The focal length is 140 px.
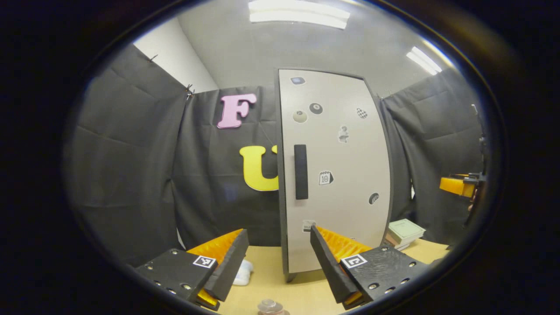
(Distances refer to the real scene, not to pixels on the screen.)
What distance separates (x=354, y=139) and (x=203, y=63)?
276.6cm

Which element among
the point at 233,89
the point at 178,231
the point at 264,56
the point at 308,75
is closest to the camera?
the point at 308,75

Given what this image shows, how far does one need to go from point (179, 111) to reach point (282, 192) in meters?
1.137

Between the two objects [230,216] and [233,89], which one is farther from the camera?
[233,89]

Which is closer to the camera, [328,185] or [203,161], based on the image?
[328,185]

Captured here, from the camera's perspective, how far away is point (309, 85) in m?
0.441

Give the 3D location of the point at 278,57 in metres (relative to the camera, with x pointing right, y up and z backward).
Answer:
(-0.011, 1.910, -1.744)

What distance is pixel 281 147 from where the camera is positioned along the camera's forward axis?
0.407 metres

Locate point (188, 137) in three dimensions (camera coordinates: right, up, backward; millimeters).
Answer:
(-694, 193, -897)

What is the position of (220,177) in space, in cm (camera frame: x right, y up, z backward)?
(-40.5, -14.3, -88.9)

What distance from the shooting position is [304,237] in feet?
1.196

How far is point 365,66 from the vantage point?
1.513 metres

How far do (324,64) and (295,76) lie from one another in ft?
6.821

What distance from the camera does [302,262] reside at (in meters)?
0.347

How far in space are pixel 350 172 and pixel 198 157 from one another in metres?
0.944

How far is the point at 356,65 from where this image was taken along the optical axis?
1.554 m

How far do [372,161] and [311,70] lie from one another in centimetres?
46.9

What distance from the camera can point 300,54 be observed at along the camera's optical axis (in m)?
1.628

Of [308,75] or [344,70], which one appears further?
[344,70]

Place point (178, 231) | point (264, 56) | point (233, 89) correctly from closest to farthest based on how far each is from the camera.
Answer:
1. point (178, 231)
2. point (233, 89)
3. point (264, 56)

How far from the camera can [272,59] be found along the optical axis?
1785 mm

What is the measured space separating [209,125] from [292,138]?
2.736 feet

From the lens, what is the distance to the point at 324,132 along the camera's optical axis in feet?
1.336
